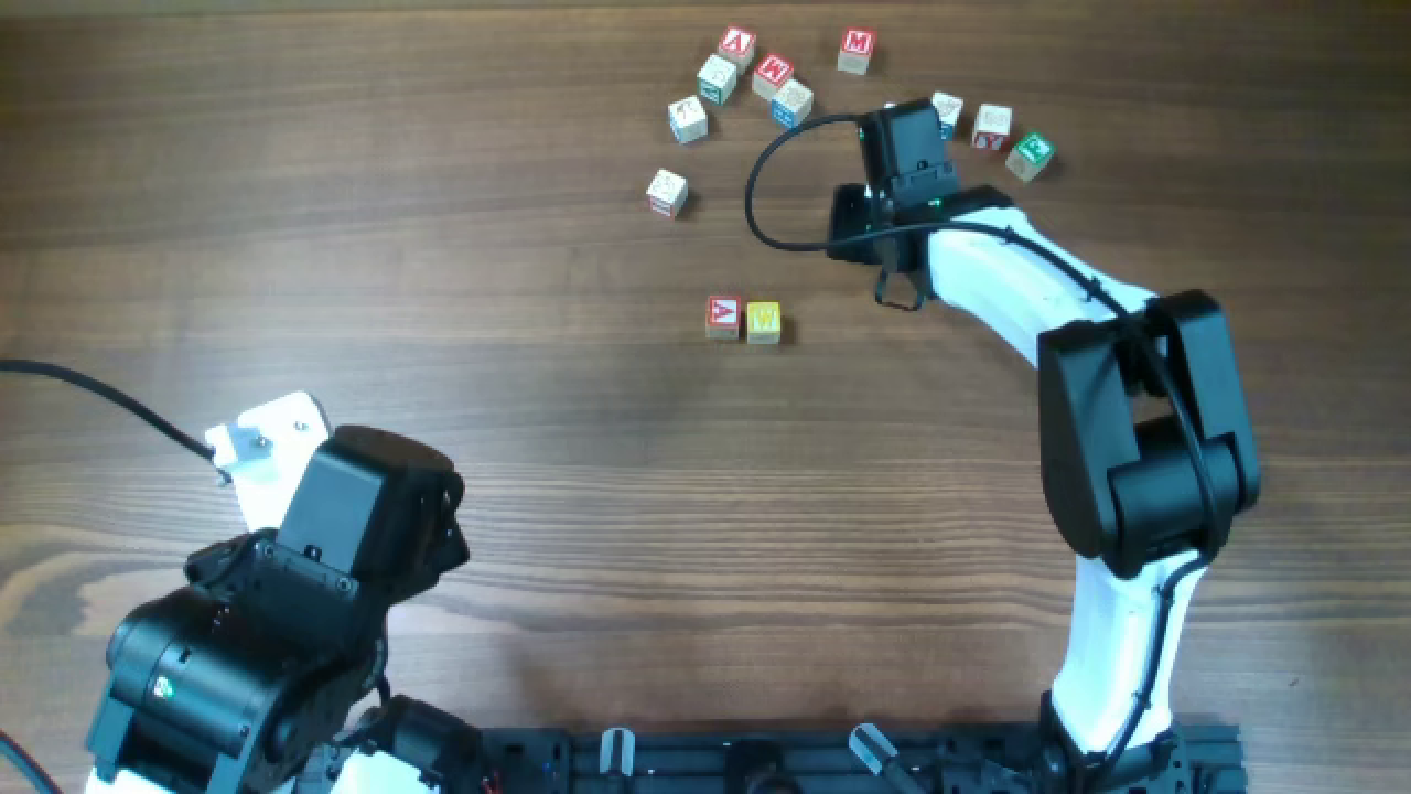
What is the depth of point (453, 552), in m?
0.599
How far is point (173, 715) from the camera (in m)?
0.383
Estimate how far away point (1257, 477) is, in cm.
51.6
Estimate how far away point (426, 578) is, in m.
0.577
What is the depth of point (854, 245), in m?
0.878
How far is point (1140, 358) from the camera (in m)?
0.543
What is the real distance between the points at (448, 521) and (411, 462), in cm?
14.4
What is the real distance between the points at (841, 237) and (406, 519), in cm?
52.4
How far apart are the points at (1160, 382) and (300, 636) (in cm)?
45.2
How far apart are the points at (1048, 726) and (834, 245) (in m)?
0.421
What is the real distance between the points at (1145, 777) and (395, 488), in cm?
54.7
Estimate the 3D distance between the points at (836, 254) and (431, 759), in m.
0.515
